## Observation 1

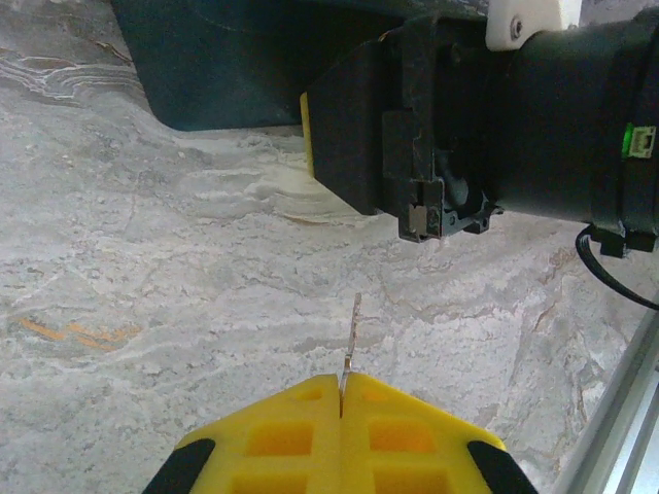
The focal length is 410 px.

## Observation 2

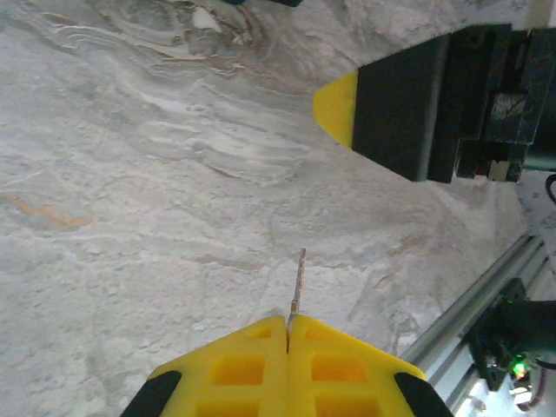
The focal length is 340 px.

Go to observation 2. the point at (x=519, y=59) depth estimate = 12.2 cm
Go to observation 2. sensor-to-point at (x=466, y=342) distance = 37.0 cm
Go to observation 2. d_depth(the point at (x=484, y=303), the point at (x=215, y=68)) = 17.9 cm
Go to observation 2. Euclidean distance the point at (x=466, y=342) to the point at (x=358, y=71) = 35.7 cm
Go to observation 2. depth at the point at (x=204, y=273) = 19.4 cm
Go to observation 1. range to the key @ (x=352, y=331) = 17.6 cm
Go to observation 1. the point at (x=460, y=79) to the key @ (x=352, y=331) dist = 11.4 cm
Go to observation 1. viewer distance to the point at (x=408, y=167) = 10.7 cm
